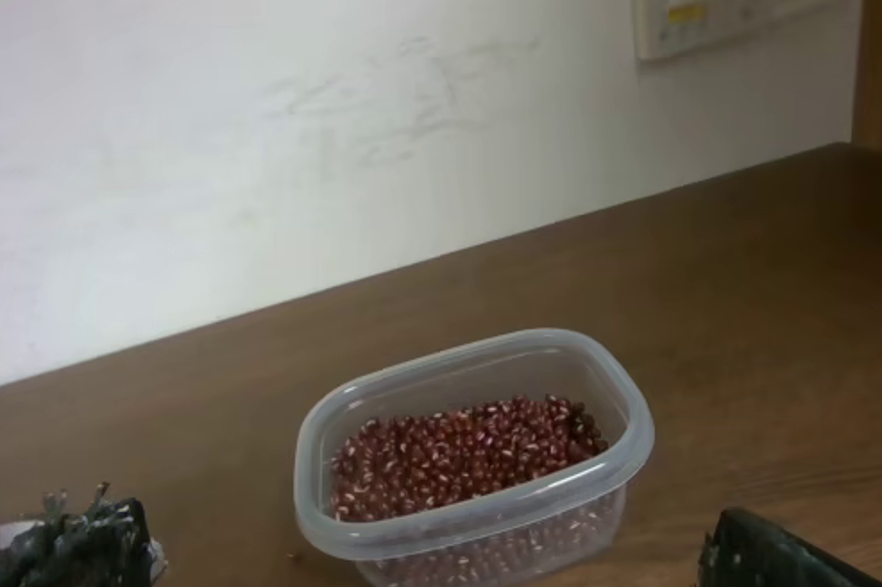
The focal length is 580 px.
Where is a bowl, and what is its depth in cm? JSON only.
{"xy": [449, 553], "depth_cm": 24.6}
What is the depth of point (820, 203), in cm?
53.4
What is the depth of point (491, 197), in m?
0.615
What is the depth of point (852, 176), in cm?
56.5
